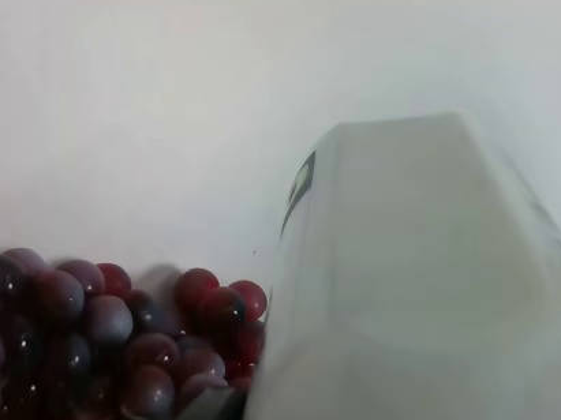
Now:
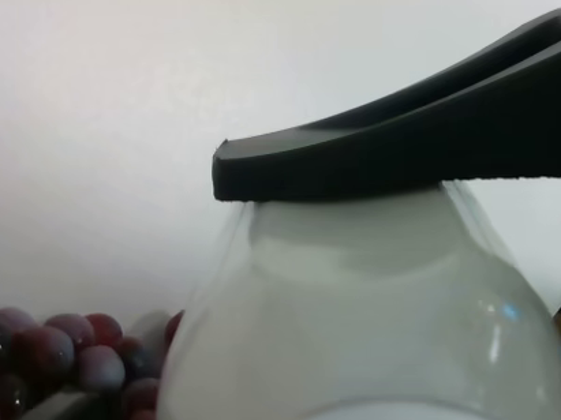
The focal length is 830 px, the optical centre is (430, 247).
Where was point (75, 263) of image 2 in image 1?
[90, 210]
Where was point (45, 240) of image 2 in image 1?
[62, 183]
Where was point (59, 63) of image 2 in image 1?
[93, 3]
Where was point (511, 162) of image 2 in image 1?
moved
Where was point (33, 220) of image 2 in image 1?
[52, 161]
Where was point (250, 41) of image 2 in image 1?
[285, 2]
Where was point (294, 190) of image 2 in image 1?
moved
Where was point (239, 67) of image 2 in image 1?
[272, 27]
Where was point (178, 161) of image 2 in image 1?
[202, 117]
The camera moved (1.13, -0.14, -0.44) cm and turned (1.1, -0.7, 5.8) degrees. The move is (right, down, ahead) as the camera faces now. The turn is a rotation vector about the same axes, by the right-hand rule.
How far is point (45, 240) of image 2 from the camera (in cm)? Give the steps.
Same point in image 1: (62, 183)
Lens distortion: small
With the camera's turn undone = (62, 183) rotated by (-1.1, 0.7, -5.8) degrees = (71, 236)
Shift in x = 71 − 45 = 26 px
Pixels from centre = 71 − 430 = -359 px
Depth = (focal length × move right − pixels from centre × move ahead) / shift = (830 × 1.13 − (-359) × (-0.44)) / 26 = (937.9 − 157.96) / 26 = 779.94 / 26 = 30.0 cm
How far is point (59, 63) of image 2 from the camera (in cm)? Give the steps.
Same point in image 1: (93, 3)
Lens distortion: small
With the camera's turn undone = (93, 3) rotated by (-1.1, 0.7, -5.8) degrees = (85, 56)
Shift in x = 85 − 59 = 26 px
Pixels from centre = 85 − 430 = -345 px
Depth = (focal length × move right − pixels from centre × move ahead) / shift = (830 × 1.13 − (-345) × (-0.44)) / 26 = (937.9 − 151.8) / 26 = 786.1 / 26 = 30.2 cm
